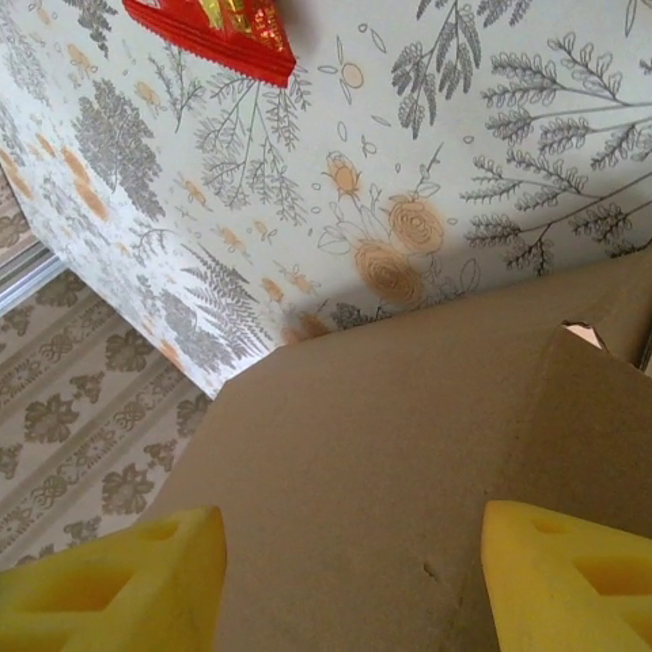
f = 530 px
is the red snack packet at (239, 34) left of the jaws
Return a boolean. True
Forward distance along the approach axis, fingertips to the cardboard at (351, 458)? Use m. 0.067m
What's the distance from my viewpoint to the red snack packet at (239, 34)? Use m. 0.182m
